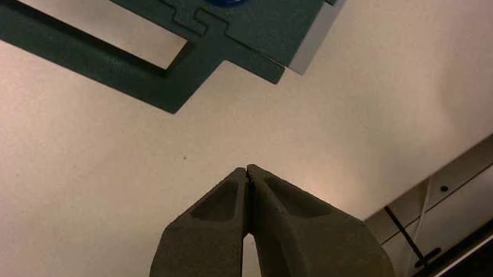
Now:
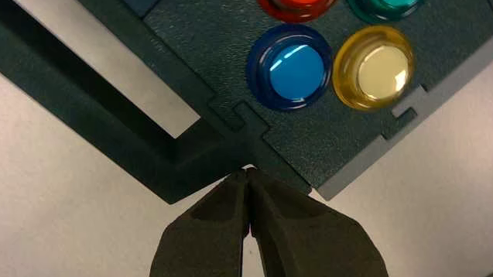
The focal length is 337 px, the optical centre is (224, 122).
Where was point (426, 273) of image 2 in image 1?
[366, 173]
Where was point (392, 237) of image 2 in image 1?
[324, 135]
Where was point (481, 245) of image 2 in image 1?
[416, 141]
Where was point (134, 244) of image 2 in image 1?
[66, 150]
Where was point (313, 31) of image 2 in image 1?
out of view
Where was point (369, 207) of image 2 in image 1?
[295, 102]
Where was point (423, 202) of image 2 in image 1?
[349, 95]
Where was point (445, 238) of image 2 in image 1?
[378, 135]
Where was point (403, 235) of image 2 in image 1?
[335, 132]
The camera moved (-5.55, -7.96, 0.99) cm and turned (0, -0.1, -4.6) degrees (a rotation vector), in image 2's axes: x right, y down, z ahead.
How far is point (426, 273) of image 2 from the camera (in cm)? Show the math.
Same point in image 1: (366, 173)
Lens distortion: small
With the camera's turn undone = (366, 173) rotated by (0, 0.1, 4.6) degrees = (362, 184)
Shift in y = 184 - 273 = -89 px
Pixels from centre = 184 - 122 = 62 px
Depth = (focal length × move down - pixels from centre × move ahead) / shift = (337 × (-7.96) - 62 × 0.99) / (-89) = (-2682.52 - 61.38) / (-89) = -2743.9 / (-89) = 30.8 cm
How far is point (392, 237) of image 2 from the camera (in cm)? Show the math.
Same point in image 1: (324, 135)
Lens distortion: small
With the camera's turn undone = (324, 135) rotated by (0, 0.1, 4.6) degrees = (323, 143)
Shift in y = 143 - 237 = -94 px
Pixels from centre = 143 - 122 = 21 px
Depth = (focal length × move down - pixels from centre × move ahead) / shift = (337 × (-7.96) - 21 × 0.99) / (-94) = (-2682.52 - 20.79) / (-94) = -2703.31 / (-94) = 28.8 cm
